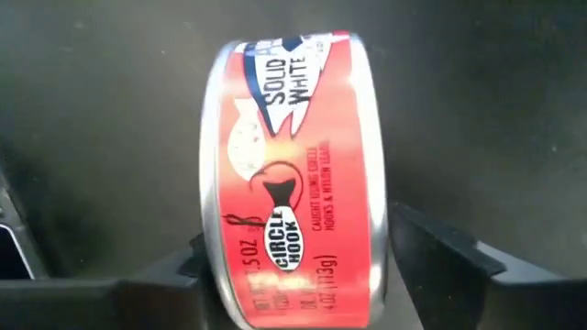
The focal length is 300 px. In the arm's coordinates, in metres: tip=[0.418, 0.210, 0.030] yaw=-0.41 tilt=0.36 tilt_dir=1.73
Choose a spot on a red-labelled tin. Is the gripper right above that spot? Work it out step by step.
Red-labelled tin: at (293, 165)
Going straight down, the gripper lands at: (328, 216)
Gap right in the picture ≈ -0.003 m
Gap up in the picture ≈ 0.022 m
Picture right, in the arm's axes = (cos(yaw), sin(yaw)) = (cos(-0.41), sin(-0.41)) = (0.917, -0.399)
Picture up, in the arm's axes = (-sin(yaw), cos(yaw)) = (0.399, 0.917)
Move = gap right × picture right + gap up × picture up = -0.003 × (0.917, -0.399) + 0.022 × (0.399, 0.917) = (0.006, 0.021) m
New position = tip + move = (0.418, 0.210) + (0.006, 0.021) = (0.424, 0.231) m
Length of the move = √(0.006² + 0.021²) = 0.022 m
Lined up (within 0.02 m)? 0.022 ≥ 0.02, so no
